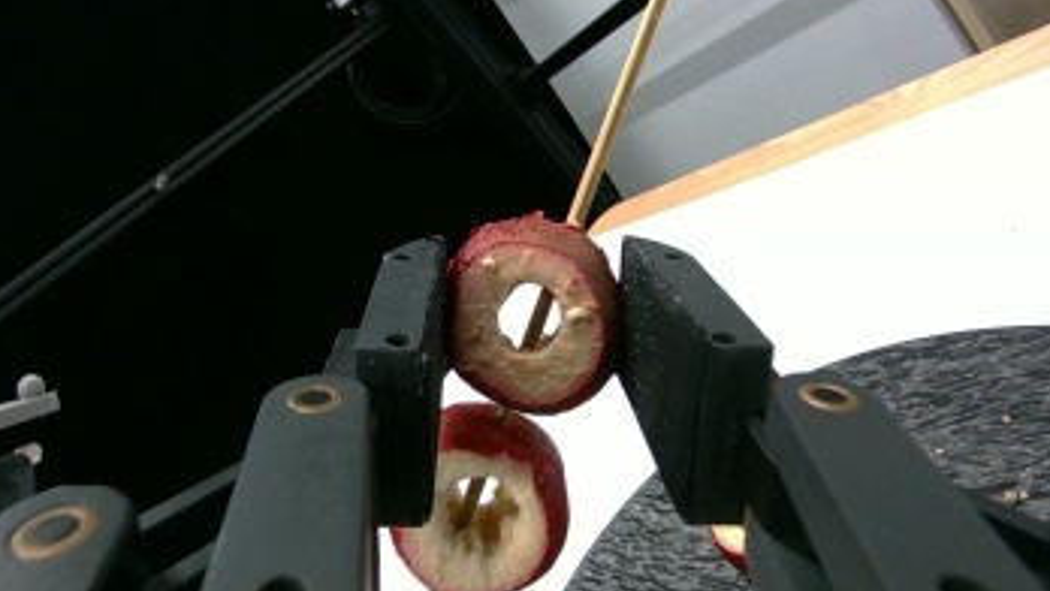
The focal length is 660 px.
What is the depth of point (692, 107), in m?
1.62
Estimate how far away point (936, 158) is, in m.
0.30
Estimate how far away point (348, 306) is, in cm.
136.4
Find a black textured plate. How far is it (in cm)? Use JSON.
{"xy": [1003, 399], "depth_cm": 16.7}
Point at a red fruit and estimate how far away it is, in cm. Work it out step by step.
Location: (529, 248)
Edges: (454, 312), (617, 312)
Size in the image = 617 - 454 = 163 px
Actual size ~ 2.4 cm
Depth = focal length * actual size / size in the image = 660 * 2.4 / 163 = 9.7 cm
